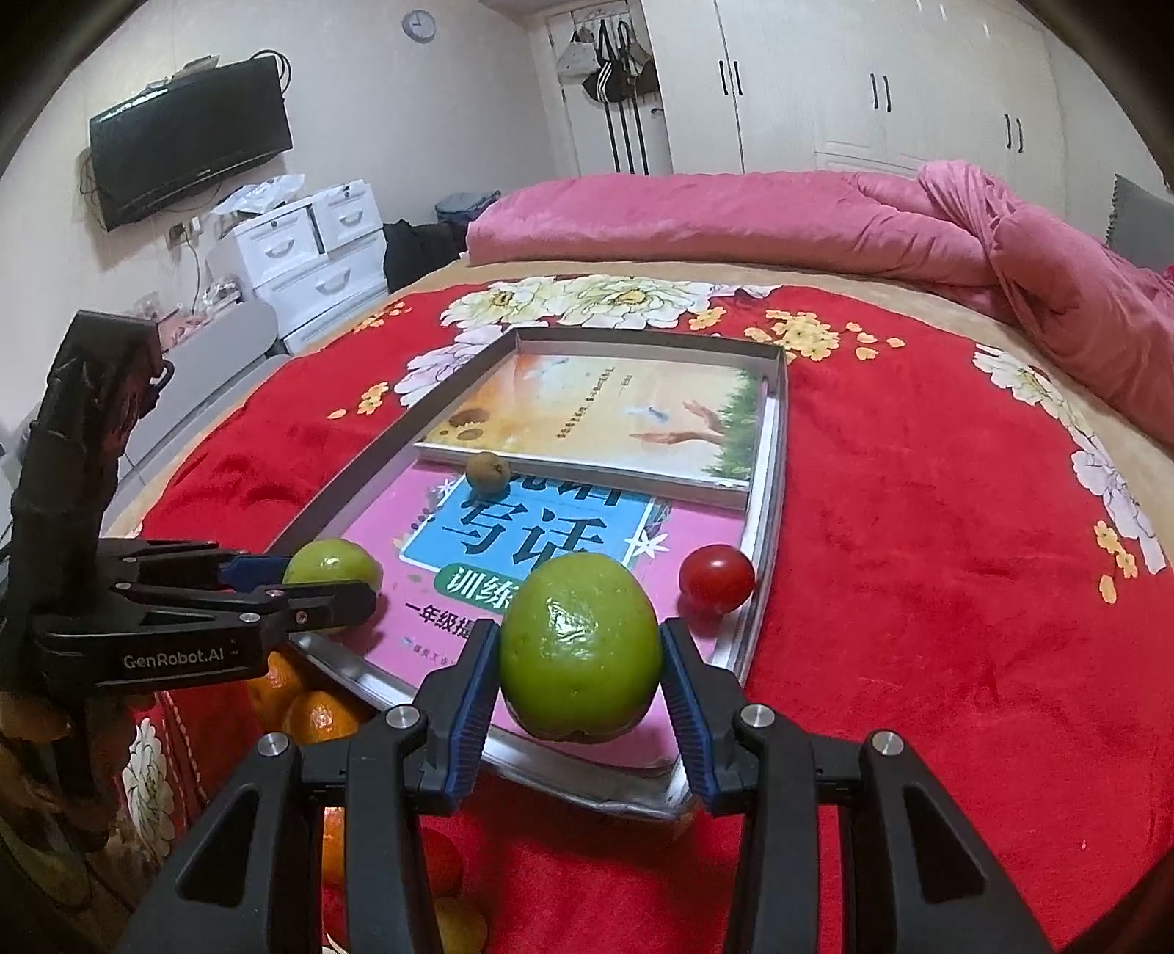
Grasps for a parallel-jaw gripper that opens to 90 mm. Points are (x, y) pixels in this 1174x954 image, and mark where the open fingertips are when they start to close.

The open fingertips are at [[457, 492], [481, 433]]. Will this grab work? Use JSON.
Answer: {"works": false, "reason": "slips"}

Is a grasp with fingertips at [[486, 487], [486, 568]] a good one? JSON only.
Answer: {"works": false, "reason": "finger_hits_object"}

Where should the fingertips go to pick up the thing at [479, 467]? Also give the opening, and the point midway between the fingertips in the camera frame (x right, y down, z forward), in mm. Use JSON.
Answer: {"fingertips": [[445, 494], [539, 467]], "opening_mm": 55, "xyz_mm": [-50, -18, 245]}

